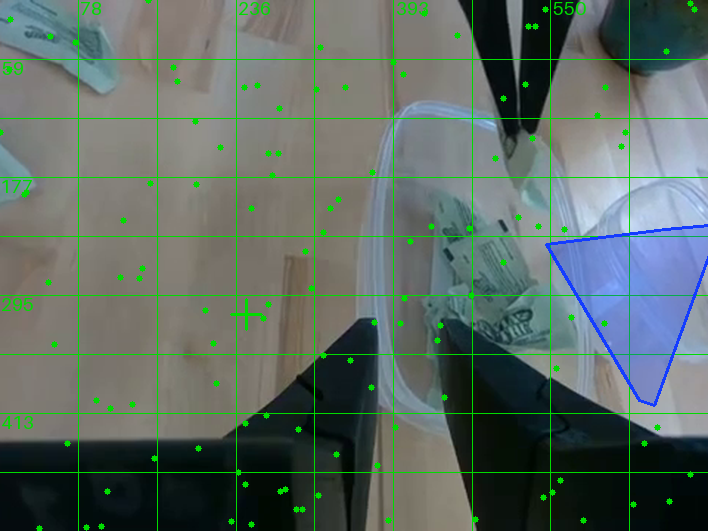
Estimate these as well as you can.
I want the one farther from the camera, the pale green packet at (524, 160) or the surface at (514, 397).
the pale green packet at (524, 160)
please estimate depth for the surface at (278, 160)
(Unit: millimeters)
236 mm
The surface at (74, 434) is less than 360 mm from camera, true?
yes
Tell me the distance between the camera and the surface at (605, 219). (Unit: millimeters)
222 mm
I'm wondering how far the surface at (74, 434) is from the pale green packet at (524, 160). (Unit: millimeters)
185 mm
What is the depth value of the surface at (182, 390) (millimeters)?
183 mm
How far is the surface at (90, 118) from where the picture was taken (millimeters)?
213 mm
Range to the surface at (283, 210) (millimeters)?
226 mm
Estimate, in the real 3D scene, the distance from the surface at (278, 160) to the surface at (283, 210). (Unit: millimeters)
27 mm
